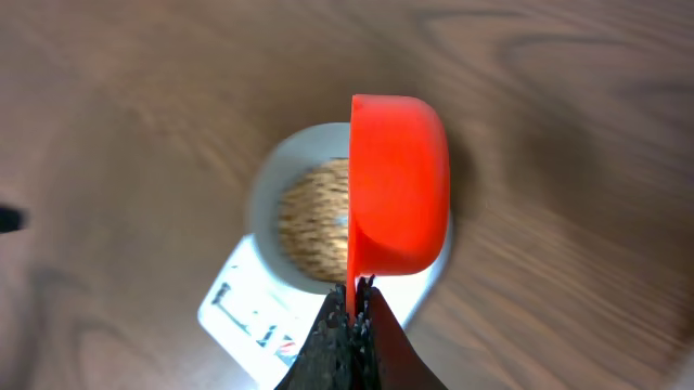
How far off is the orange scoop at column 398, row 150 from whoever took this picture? 9.9 centimetres.
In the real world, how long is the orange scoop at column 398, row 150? 5.4 centimetres.
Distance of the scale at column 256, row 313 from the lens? 29.6 centimetres.
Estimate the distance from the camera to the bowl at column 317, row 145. 26.6 centimetres.
